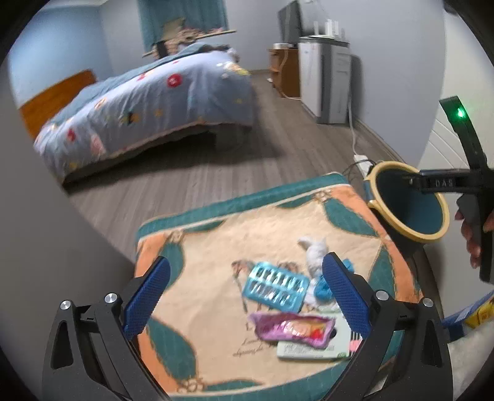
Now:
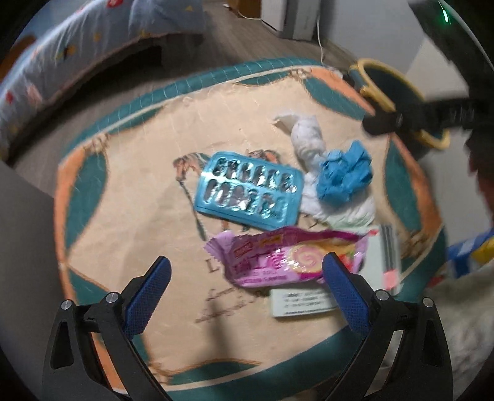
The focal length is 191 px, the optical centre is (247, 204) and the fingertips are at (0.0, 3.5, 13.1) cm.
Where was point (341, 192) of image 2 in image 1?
[327, 294]
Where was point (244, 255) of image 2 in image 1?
[267, 322]
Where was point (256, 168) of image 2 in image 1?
[281, 275]
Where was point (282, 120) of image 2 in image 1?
[302, 241]
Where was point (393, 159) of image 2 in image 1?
[380, 263]
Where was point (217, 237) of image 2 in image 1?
[254, 313]
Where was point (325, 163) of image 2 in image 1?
[321, 276]
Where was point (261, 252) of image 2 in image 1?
[275, 322]
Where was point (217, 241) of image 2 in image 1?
[253, 314]
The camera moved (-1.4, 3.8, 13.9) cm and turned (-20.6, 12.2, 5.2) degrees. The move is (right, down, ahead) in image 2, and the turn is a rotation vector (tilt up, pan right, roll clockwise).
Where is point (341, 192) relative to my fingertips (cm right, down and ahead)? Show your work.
Match in image 1: (327, 294)
Lens distortion: too large to triangulate
Depth by eye ≈ 15.0 cm
Right of the camera ≈ 8.1 cm
Down from the camera ≈ -1.0 cm
Offset = (right, down, depth) − fingertips = (8.1, -1.0, 15.0) − (0.0, 3.5, 13.1) = (8.1, -4.5, 1.9) cm
Between the fingers? no
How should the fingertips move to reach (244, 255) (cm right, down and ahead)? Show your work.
Match in image 1: (267, 322)
Lens distortion: too large to triangulate
Depth by eye ≈ 12.9 cm
Right of the camera ≈ -0.2 cm
Down from the camera ≈ 3.6 cm
Offset = (right, down, depth) − fingertips = (-0.2, 3.6, 12.9) − (0.0, 3.5, 13.1) = (-0.2, 0.1, -0.2) cm
Between the fingers? yes
